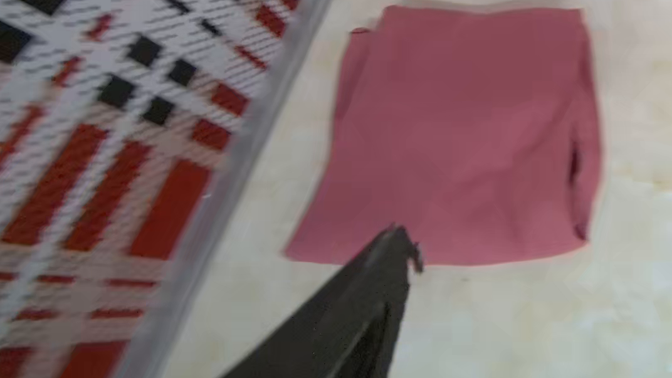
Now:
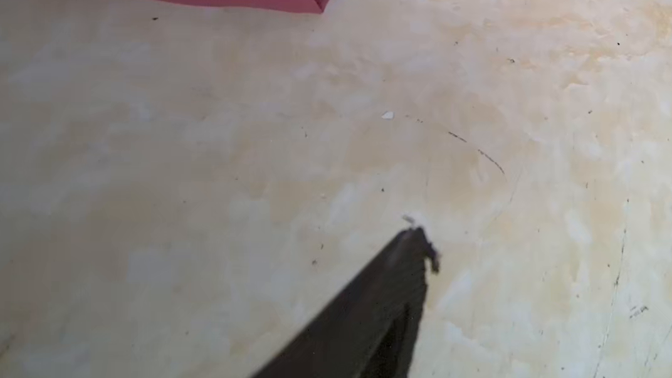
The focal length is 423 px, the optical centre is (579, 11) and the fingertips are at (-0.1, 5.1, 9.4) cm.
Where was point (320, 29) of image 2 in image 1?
[589, 262]
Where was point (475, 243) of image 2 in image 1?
out of view
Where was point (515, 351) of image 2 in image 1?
out of view
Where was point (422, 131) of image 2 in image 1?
out of view
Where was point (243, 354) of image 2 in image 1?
out of view
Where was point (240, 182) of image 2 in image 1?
out of view
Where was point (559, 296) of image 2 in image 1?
out of view
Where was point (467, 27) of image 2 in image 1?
out of view
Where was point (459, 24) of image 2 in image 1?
out of view
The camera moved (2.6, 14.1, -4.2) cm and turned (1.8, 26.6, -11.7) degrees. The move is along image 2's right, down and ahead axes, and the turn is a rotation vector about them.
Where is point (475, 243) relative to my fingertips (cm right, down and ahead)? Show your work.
In image 1: out of view, so can't triangulate
Depth by eye: about 26.7 cm
Right of the camera: about -6.6 cm
Down from the camera: about 13.7 cm
From the fingertips = (right, down, depth) - fingertips = (-6.6, 13.7, 26.7) - (-0.1, 5.1, 9.4) = (-6.5, 8.6, 17.3) cm
Between the fingers? no
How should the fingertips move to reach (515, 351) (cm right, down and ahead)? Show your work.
In image 1: out of view, so can't triangulate
Depth by eye: about 24.7 cm
Right of the camera: about -3.8 cm
Down from the camera: about 18.6 cm
From the fingertips = (right, down, depth) - fingertips = (-3.8, 18.6, 24.7) - (-0.1, 5.1, 9.4) = (-3.7, 13.5, 15.3) cm
Between the fingers? no
